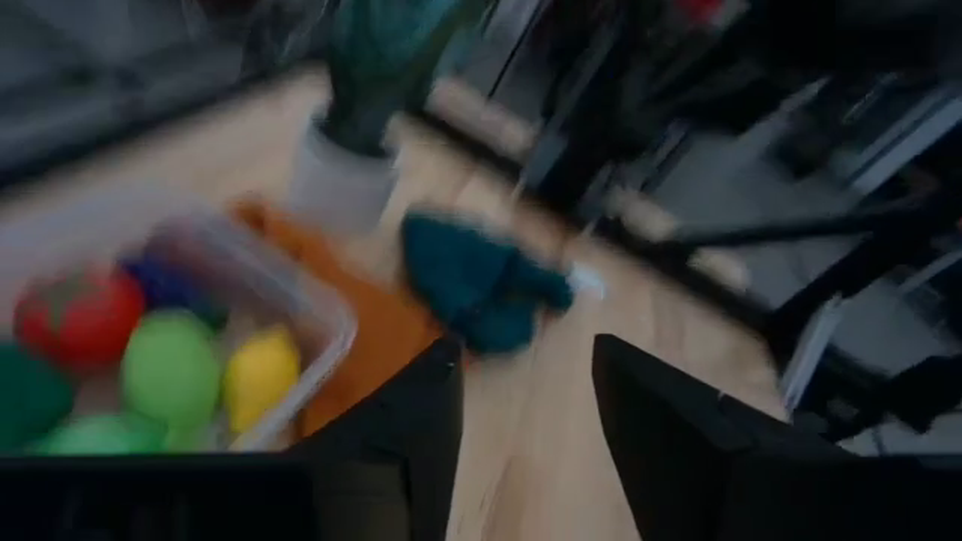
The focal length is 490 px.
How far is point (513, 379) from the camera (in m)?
0.419
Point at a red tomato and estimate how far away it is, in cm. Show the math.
Pixel: (78, 313)
Opposite edges: (54, 360), (99, 271)
Span in pixels = √((99 - 54)² + (360 - 271)²) = 100 px
Physical span ≈ 4.9 cm
Distance from the camera = focal length × physical span / span in pixels = 490 × 4.9 / 100 = 24.0 cm
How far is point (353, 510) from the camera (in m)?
0.043
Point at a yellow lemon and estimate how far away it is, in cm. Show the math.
Pixel: (262, 373)
Opposite edges: (226, 408), (293, 341)
Span in pixels = √((293 - 226)² + (408 - 341)²) = 95 px
Physical span ≈ 5.3 cm
Distance from the camera = focal length × physical span / span in pixels = 490 × 5.3 / 95 = 27.3 cm
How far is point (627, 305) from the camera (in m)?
0.587
